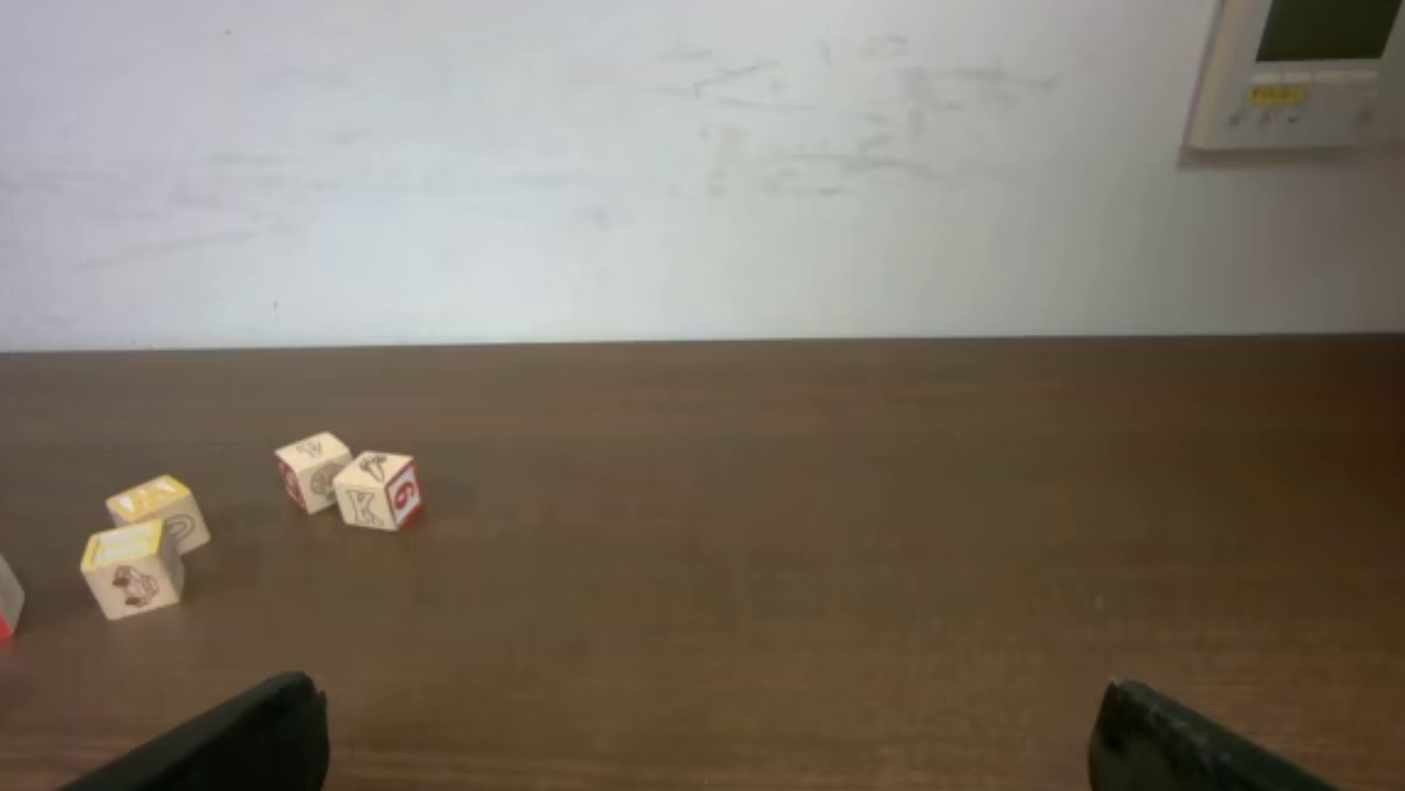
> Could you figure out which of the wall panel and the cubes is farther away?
the wall panel
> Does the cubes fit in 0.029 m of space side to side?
nope
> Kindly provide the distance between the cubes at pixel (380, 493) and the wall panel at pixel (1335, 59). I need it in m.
0.625 m
